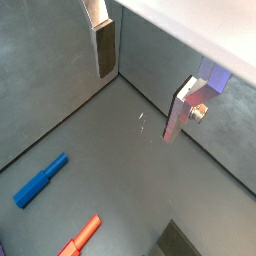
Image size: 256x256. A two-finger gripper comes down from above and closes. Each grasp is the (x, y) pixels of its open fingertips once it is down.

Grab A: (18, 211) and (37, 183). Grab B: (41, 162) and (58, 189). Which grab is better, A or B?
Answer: B

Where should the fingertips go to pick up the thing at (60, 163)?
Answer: [[41, 168], [46, 196]]

